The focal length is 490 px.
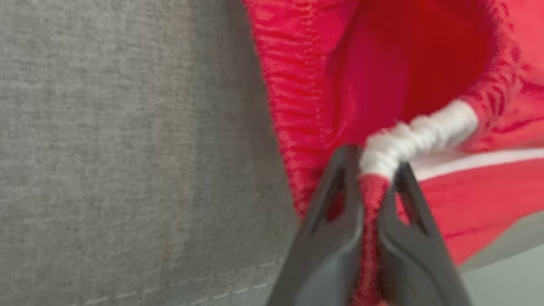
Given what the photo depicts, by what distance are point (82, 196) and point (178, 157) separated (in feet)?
0.07

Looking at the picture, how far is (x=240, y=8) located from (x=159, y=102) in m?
0.04

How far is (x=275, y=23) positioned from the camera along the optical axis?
0.12 m

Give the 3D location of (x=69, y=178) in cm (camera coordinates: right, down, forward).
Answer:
(-4.2, 0.5, 11.0)

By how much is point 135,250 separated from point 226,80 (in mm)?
48

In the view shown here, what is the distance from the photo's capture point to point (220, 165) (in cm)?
13.0

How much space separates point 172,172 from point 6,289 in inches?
1.61

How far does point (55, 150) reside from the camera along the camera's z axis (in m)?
0.11

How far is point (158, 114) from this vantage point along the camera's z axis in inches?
4.70

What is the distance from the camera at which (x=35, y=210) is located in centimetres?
10.6

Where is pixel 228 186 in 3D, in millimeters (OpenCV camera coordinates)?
(-11, 9, 132)

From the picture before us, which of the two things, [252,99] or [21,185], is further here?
[252,99]

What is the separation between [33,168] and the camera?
10.5 cm

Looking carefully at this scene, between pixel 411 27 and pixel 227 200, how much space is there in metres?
0.07

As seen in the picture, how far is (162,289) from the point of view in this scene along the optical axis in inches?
4.91

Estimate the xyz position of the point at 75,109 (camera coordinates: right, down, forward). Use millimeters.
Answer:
(-41, -9, 109)

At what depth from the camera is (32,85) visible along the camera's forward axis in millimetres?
104

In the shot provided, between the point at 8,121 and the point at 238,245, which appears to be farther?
the point at 238,245

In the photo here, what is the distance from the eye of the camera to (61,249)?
0.11 m

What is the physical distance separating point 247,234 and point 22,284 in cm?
5.3
